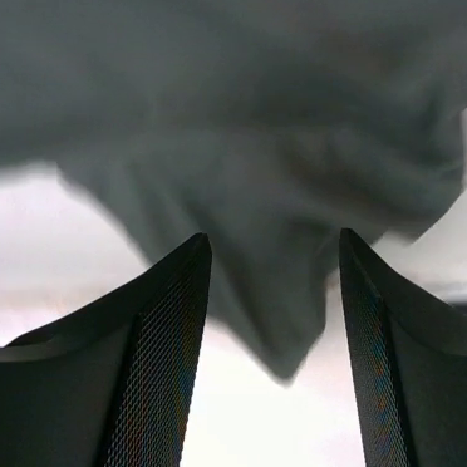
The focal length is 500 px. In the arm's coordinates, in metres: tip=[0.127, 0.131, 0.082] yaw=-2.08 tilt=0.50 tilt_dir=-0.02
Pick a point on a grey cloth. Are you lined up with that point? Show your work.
Grey cloth: pixel (250, 54)
Spot straight below the gripper: (318, 157)
Error right in the image ≈ -0.027 m
Error up in the image ≈ 0.042 m
Image right, in the arm's axes = (cos(yaw), sin(yaw)) = (cos(-2.08), sin(-2.08)) = (-0.487, -0.873)
Image up, in the arm's axes = (-sin(yaw), cos(yaw)) = (0.873, -0.487)
Move = error right × image right + error up × image up = -0.027 × (-0.487, -0.873) + 0.042 × (0.873, -0.487) = (0.050, 0.003) m
Goal = tip + move = (0.127, 0.131) + (0.050, 0.003) = (0.177, 0.134) m
Distance to move = √(0.050² + 0.003²) = 0.050 m
Lined up (within 0.02 m)? 0.050 ≥ 0.02, so no
